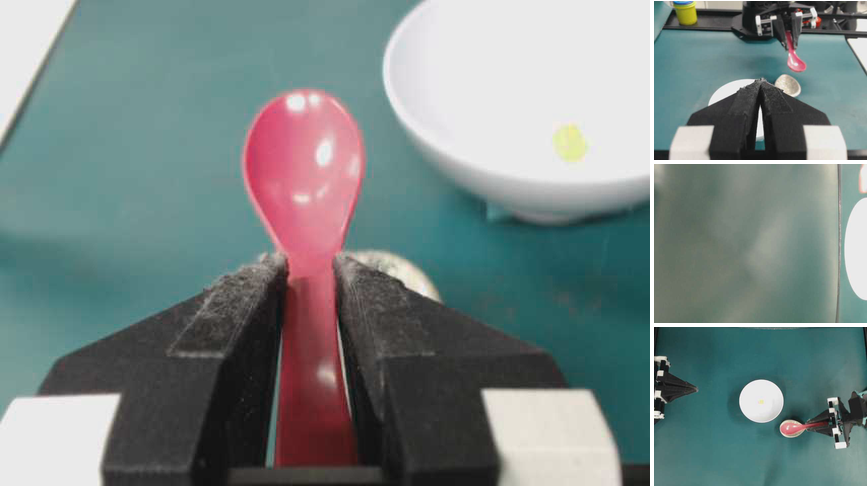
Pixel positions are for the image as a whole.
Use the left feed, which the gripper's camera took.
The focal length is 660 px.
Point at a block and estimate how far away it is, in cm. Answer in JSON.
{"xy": [571, 142], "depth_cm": 32.1}
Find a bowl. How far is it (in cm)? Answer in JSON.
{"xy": [509, 70], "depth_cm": 34.7}
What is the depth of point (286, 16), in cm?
46.5
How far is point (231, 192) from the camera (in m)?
0.35
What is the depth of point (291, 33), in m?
0.45
